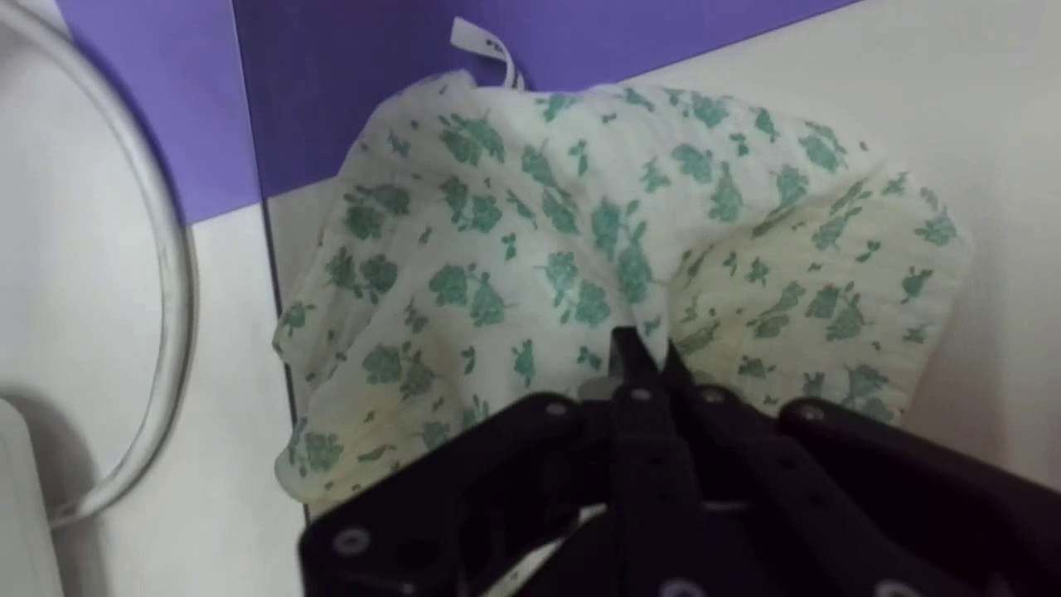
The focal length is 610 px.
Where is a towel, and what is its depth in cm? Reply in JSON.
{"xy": [530, 258], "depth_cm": 18.0}
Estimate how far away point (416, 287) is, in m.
0.183
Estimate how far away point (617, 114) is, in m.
0.180
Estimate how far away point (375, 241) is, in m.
0.195
